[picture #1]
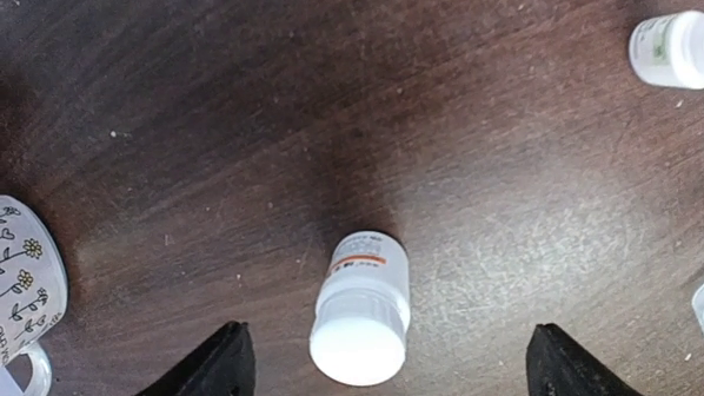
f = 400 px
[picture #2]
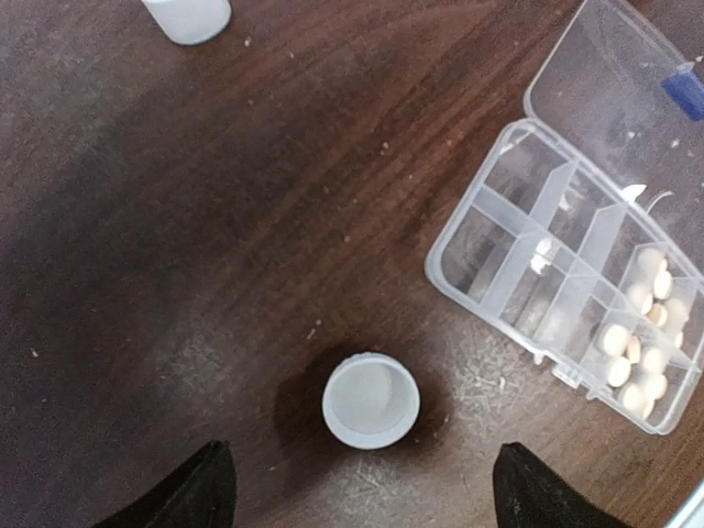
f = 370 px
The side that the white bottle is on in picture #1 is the right.
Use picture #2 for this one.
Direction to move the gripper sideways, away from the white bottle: right.
